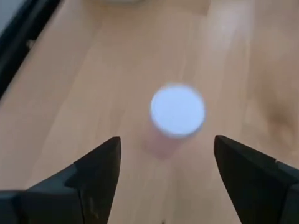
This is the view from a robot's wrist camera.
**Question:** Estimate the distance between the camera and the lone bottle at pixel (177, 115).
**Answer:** 8.6 cm

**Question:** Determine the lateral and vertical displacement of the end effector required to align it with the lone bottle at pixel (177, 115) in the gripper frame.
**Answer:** Right by 0.0 cm; up by 2.4 cm

